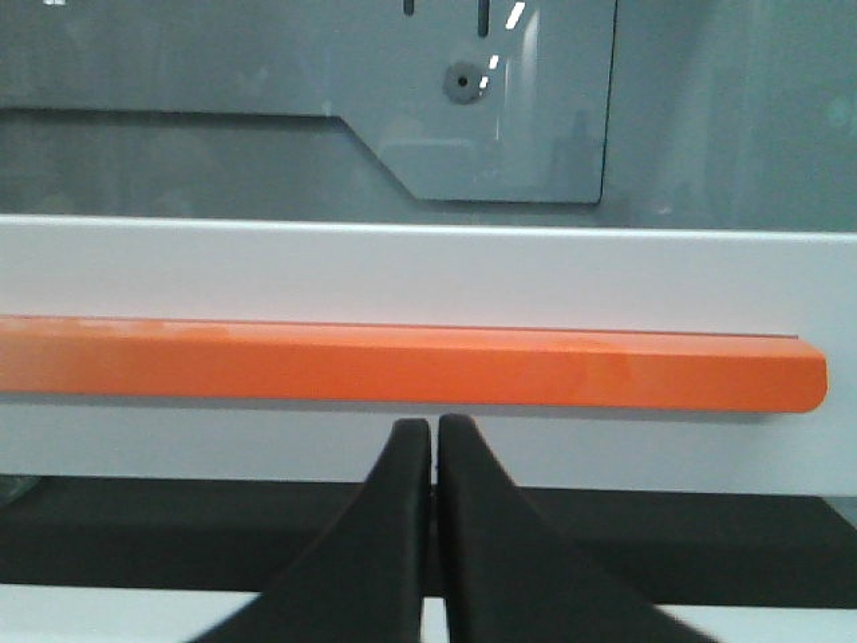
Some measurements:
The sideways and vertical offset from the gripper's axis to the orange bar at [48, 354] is 130 millimetres left and 30 millimetres down.
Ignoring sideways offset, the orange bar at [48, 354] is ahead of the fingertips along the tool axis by 111 millimetres.
